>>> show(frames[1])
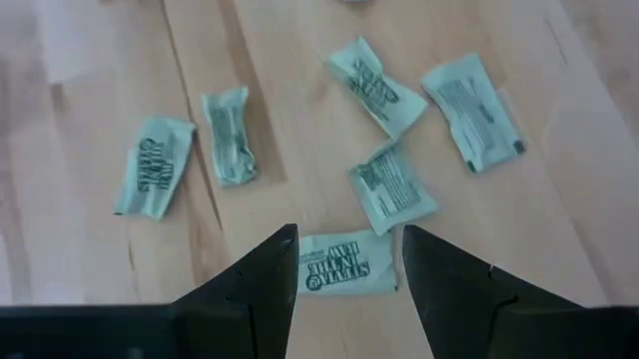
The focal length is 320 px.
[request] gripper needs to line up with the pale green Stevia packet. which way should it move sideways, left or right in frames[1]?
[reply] left
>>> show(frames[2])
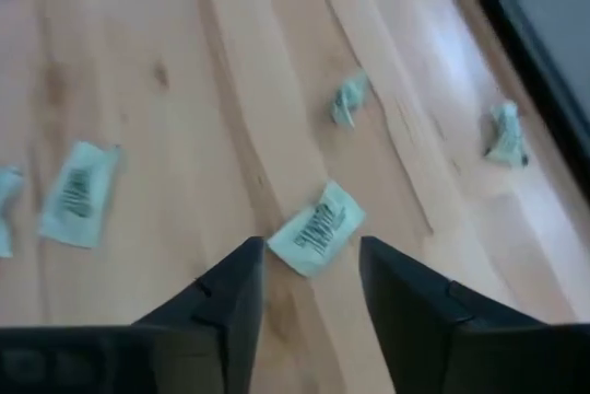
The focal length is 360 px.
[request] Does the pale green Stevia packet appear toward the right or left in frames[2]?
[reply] right
